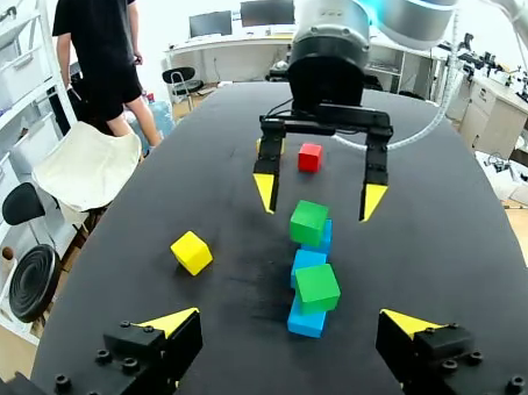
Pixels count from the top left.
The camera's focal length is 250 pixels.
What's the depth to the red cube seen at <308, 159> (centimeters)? 36 cm
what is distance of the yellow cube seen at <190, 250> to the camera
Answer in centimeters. 25 cm
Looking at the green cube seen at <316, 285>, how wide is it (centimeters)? 3 cm
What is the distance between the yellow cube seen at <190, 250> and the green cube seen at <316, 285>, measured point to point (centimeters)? 14 cm
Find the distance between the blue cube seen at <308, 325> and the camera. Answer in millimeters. 194 mm
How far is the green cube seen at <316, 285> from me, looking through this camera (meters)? 0.19 m
